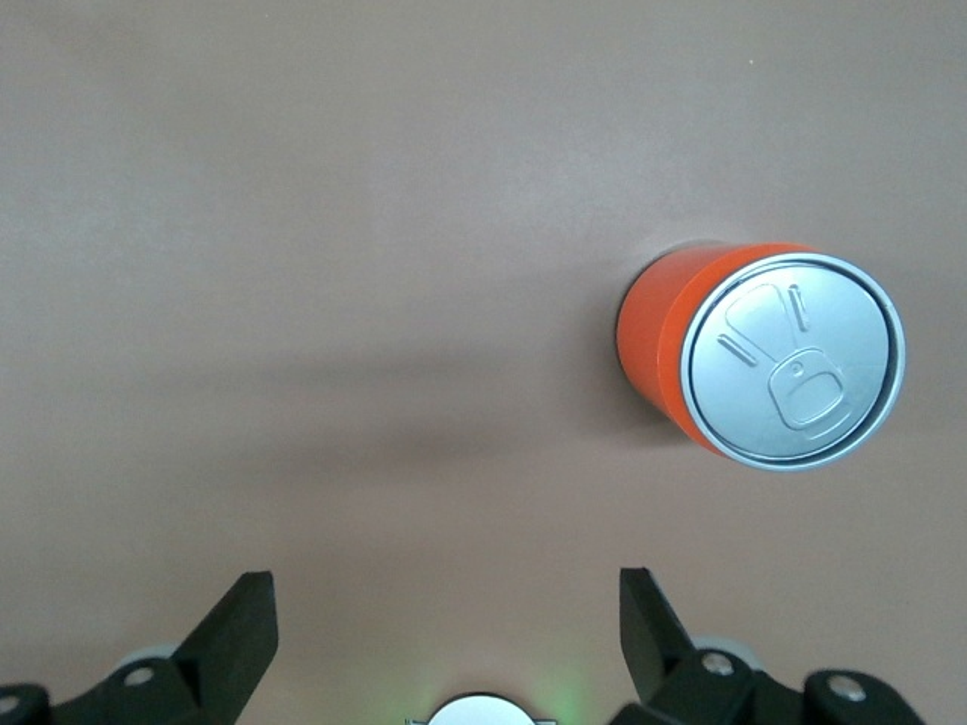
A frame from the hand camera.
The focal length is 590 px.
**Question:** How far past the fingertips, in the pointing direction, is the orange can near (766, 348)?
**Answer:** 27 centimetres

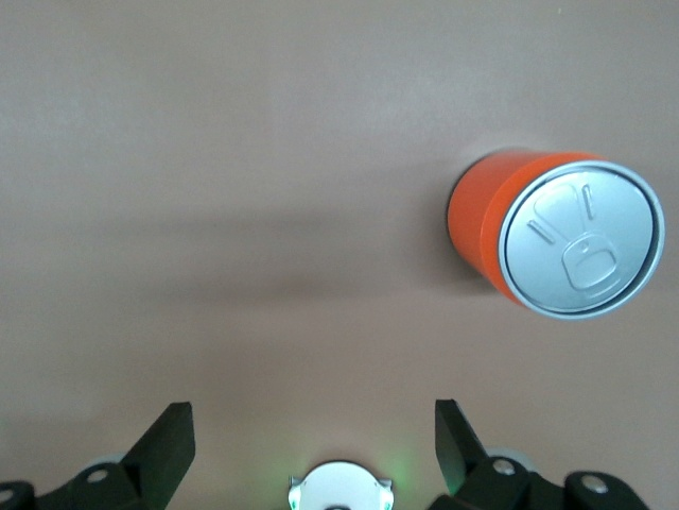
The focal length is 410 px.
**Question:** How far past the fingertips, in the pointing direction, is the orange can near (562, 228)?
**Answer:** 25 centimetres

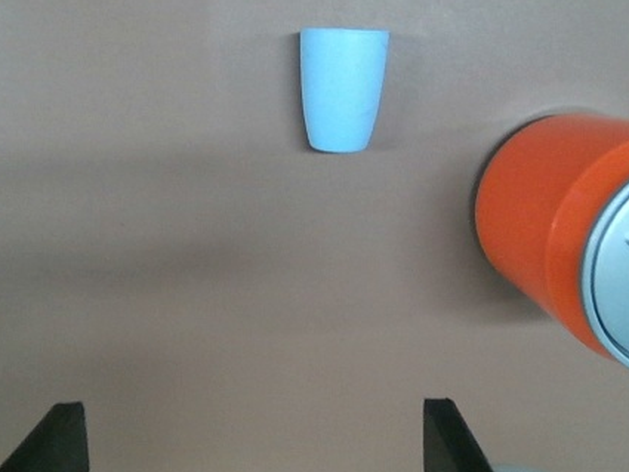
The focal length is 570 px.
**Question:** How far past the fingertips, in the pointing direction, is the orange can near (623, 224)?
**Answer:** 21 centimetres

